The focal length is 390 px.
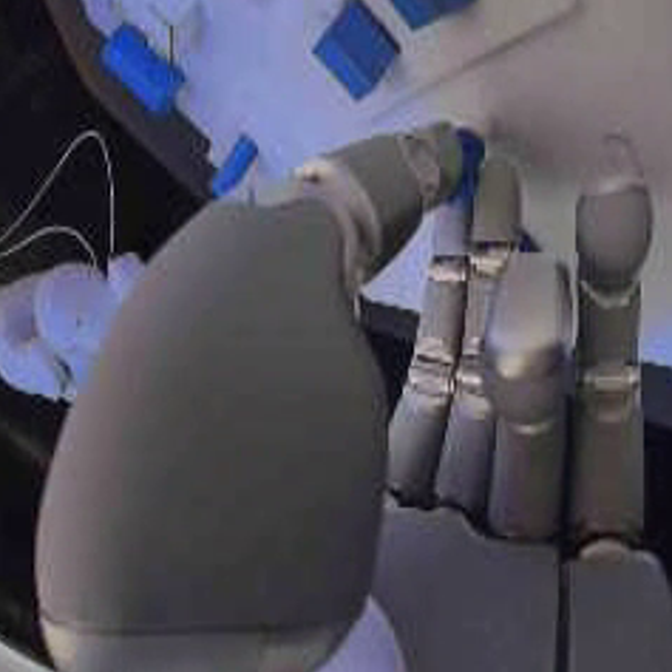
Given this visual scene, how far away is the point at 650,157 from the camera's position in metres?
0.089

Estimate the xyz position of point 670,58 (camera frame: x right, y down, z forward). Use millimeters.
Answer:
(83, -53, 63)

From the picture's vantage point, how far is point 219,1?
0.155m

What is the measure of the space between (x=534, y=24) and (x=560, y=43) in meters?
0.012

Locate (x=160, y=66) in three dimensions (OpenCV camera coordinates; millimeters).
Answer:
(-135, -158, 246)

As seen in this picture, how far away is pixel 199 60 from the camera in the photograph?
0.226 meters

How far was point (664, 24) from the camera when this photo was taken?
2.28 inches

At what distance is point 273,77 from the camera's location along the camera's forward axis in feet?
0.616

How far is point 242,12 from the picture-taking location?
154 millimetres

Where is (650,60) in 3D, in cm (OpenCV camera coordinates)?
(8.0, -5.4, 6.8)

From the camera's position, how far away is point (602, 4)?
0.066m

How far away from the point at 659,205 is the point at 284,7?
155 mm

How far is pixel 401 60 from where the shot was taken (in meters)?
0.120

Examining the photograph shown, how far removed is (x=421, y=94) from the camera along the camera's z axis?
135mm
